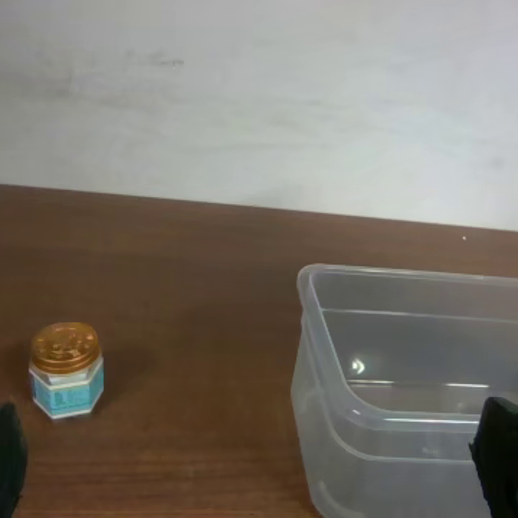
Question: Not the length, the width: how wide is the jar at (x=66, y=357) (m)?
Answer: about 0.042 metres

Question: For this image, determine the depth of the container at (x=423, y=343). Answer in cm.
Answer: about 35.0 centimetres

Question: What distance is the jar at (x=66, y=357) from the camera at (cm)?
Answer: about 27.6 centimetres

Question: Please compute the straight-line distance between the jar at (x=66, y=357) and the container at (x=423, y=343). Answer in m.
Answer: about 0.249 metres

